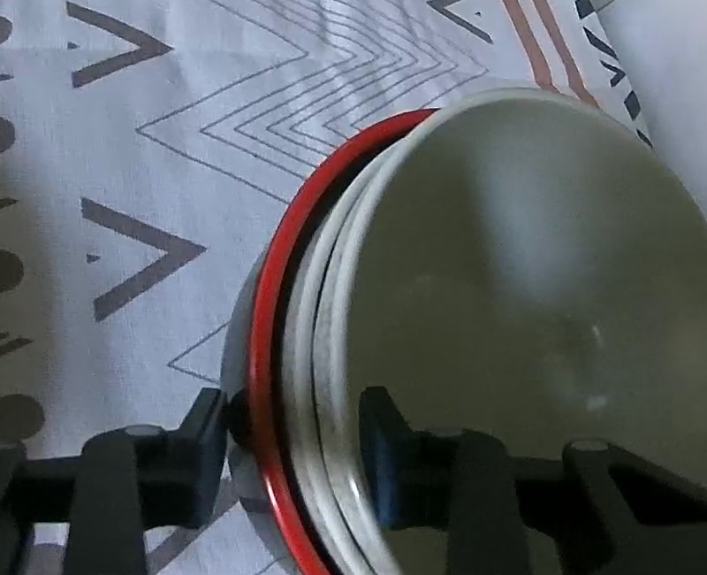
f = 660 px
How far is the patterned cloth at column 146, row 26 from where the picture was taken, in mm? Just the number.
233
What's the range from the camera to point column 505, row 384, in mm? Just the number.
223
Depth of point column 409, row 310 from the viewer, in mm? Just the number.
212
